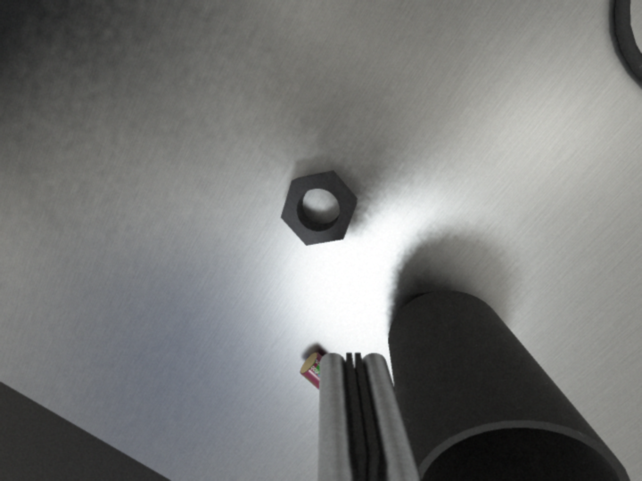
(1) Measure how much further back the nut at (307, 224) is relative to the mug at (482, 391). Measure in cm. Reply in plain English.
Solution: From the camera, the nut at (307, 224) is more distant than the mug at (482, 391) by 6.6 cm.
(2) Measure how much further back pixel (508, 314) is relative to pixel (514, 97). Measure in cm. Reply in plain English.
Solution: From the camera, pixel (508, 314) is more distant than pixel (514, 97) by 3.4 cm.
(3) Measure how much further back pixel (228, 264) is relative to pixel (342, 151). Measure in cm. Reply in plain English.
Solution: From the camera, pixel (228, 264) is more distant than pixel (342, 151) by 2.9 cm.
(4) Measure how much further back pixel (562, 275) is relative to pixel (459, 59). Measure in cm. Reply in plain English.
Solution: From the camera, pixel (562, 275) is more distant than pixel (459, 59) by 2.5 cm.
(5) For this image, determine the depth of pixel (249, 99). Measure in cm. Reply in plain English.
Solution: Measured from the camera, pixel (249, 99) is 18.4 cm away.
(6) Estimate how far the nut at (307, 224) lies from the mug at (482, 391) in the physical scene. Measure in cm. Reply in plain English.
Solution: The straight-line distance between the mug at (482, 391) and the nut at (307, 224) is 11.7 cm.
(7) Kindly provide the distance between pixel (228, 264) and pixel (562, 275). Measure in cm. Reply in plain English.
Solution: Taking depth into account, pixel (228, 264) and pixel (562, 275) are 21.1 cm apart.
